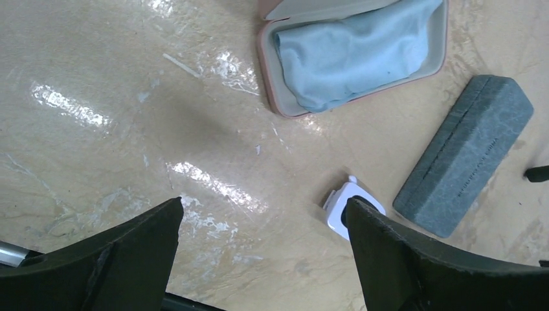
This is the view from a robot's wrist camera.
- Set the gripper width for the grey case: how wide is it?
- About 71mm, judging by the image.
- what length is the grey case
- About 157mm, I think.
- Of the two, the light blue cloth and the grey case, which one is farther back?
- The grey case is deeper.
